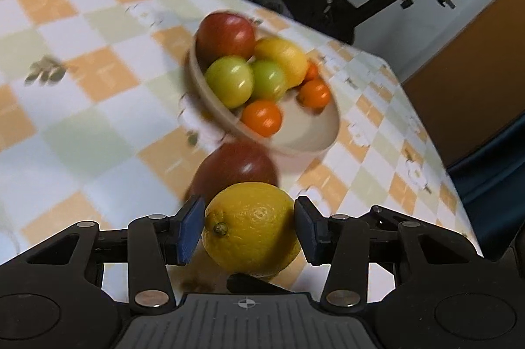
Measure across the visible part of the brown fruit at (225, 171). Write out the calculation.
True span ≈ 5.7 cm
Edge pixels: (192, 181), (270, 159)
Span in pixels = sqrt((270 - 192)^2 + (181 - 159)^2) = 81 px
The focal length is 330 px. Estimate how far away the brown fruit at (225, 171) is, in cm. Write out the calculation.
Distance = focal length * true span / span in pixels = 330 * 5.7 / 81 = 23.2 cm
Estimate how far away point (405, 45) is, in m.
1.406
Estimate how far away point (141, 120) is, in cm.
26.8
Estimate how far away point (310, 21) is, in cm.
133.5
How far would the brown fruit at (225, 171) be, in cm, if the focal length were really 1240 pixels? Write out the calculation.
Distance = focal length * true span / span in pixels = 1240 * 5.7 / 81 = 87.3 cm
